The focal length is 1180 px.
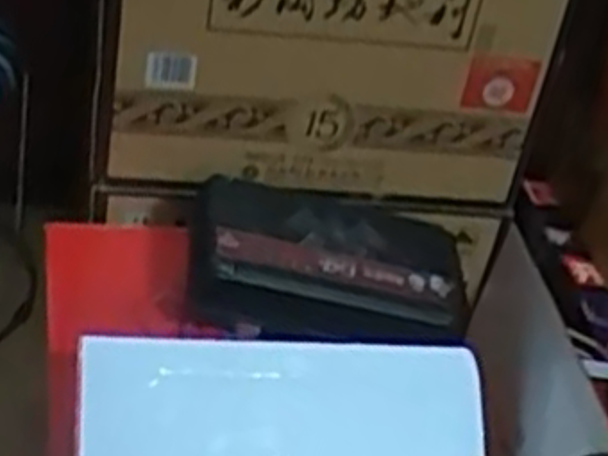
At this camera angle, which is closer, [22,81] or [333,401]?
[333,401]

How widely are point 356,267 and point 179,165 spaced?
18.2cm

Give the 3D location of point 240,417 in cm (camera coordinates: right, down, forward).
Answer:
(-4.1, 12.2, 75.8)

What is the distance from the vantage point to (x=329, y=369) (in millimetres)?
767

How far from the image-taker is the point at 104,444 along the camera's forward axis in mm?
739

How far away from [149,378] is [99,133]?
0.920 ft

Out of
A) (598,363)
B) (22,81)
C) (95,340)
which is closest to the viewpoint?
(95,340)

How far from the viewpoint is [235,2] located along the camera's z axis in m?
0.908

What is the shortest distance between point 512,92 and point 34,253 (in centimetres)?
60.1

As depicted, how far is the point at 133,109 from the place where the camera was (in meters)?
0.952

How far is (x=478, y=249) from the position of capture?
1066 millimetres

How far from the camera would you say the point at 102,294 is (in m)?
0.911

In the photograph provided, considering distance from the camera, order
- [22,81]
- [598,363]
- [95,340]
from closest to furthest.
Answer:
[95,340], [598,363], [22,81]

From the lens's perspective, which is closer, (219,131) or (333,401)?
(333,401)

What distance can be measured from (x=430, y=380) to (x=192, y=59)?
32.1cm

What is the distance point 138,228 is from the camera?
97.0 cm

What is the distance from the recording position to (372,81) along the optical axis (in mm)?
968

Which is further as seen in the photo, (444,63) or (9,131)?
(9,131)

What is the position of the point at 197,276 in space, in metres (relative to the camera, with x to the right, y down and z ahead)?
(-0.079, 0.036, 0.873)

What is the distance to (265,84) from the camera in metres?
0.957

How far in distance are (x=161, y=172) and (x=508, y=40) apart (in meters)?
0.300

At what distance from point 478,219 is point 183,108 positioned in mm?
280

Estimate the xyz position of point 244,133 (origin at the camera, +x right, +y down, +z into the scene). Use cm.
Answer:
(-4.9, -7.8, 97.1)
